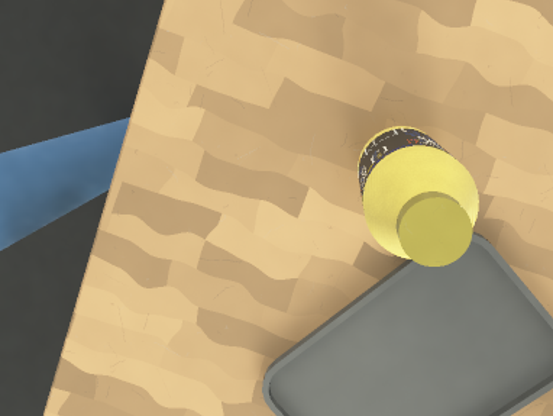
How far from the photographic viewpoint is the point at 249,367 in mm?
481

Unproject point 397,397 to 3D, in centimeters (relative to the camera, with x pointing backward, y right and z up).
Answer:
(-47.2, 8.8, -13.8)

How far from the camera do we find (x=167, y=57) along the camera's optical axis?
17.23 inches

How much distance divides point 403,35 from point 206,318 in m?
0.24

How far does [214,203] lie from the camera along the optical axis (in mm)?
456

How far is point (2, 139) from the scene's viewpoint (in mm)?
1152

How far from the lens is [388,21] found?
42.0 centimetres

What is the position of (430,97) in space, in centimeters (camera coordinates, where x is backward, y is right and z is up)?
(-42.8, 9.9, 7.1)

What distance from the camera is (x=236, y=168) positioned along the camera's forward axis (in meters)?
0.45

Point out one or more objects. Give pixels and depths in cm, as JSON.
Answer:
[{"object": "tray", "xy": [417, 367], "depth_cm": 46.6}, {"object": "bottle", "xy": [416, 193], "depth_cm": 29.2}]

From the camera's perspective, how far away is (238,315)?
1.552 feet

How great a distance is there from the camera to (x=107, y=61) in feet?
3.62
